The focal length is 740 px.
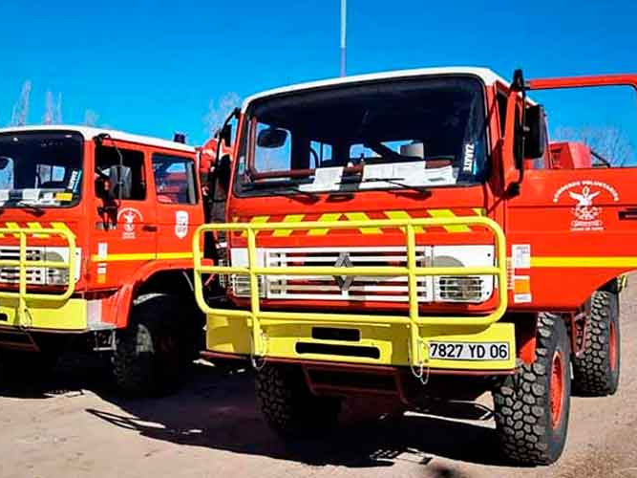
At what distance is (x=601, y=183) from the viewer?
4584 millimetres

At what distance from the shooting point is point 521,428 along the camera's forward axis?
15.5 feet

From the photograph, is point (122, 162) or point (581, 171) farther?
point (122, 162)

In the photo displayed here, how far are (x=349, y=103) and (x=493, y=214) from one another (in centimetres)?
133

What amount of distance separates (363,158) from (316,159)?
0.43 metres

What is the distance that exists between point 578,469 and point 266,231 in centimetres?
260

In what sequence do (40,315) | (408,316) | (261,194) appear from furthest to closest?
1. (40,315)
2. (261,194)
3. (408,316)

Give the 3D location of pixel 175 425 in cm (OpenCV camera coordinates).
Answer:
(-120, 157, 619)

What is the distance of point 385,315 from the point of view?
4603 mm

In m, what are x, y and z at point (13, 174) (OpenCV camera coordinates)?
(-3.01, -0.64, 7.26)

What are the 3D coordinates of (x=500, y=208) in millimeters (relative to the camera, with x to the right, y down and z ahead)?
(1118, -185, 4538)

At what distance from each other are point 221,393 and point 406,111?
3870 mm

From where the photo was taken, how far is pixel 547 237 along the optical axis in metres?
4.61

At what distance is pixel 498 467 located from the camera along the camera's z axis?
16.1ft

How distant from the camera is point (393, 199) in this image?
4717mm

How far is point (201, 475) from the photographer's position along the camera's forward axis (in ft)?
15.8

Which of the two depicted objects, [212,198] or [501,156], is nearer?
[501,156]

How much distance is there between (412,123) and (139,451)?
306cm

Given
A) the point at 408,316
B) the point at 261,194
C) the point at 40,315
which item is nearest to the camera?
the point at 408,316

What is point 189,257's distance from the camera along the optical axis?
815cm

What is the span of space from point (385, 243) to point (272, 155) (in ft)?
4.27

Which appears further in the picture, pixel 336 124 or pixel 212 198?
pixel 212 198

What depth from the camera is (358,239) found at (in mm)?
4695
